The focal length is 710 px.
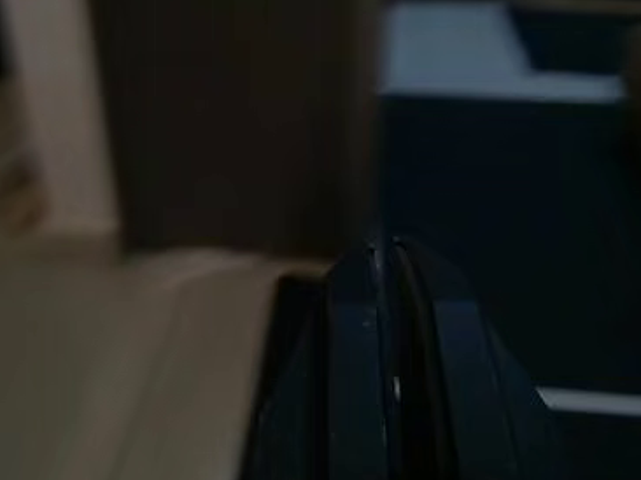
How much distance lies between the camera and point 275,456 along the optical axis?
0.073m

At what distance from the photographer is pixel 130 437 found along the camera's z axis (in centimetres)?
104.6

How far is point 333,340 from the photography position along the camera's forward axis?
0.269 feet

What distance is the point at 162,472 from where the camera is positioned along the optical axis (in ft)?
3.301

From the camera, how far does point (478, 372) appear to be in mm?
80

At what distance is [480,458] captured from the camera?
7.2 cm
